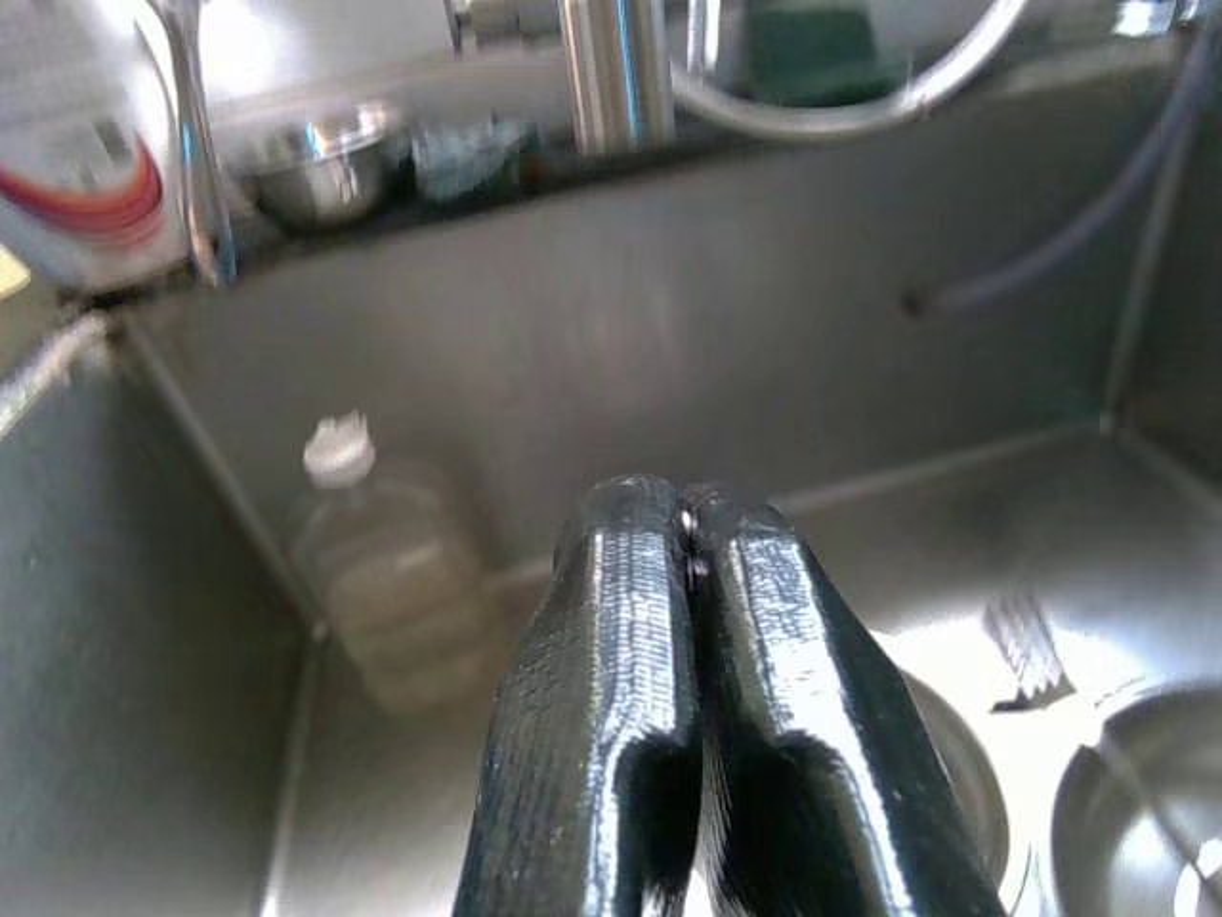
Question: In terms of real-world dimensions, which object is larger, the steel bowl near (316,176) or the plastic bottle? Format: JSON
Answer: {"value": "plastic bottle"}

Question: Which 3D move takes the plastic bottle near (388,562) to the steel bowl near (316,176), stated as camera left/right, up/down and forward/back distances? I need it in m. Count right and up and forward as positive. Format: JSON
Answer: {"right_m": -0.021, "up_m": 0.164, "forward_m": -0.033}

